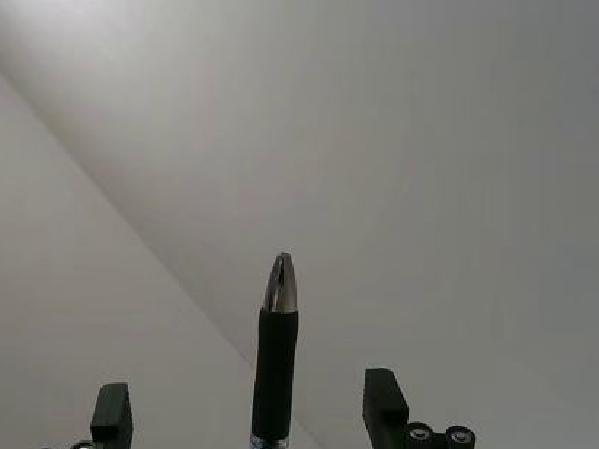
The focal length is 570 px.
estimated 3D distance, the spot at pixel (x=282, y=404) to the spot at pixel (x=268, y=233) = 51.9cm
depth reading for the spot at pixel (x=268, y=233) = 67.7cm
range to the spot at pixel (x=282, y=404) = 16.0cm
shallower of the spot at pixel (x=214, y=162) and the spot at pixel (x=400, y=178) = the spot at pixel (x=400, y=178)
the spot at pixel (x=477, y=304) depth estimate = 51.1cm
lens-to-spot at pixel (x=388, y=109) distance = 45.6cm
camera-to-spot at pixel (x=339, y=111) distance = 49.1cm
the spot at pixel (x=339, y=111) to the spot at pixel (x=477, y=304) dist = 20.4cm
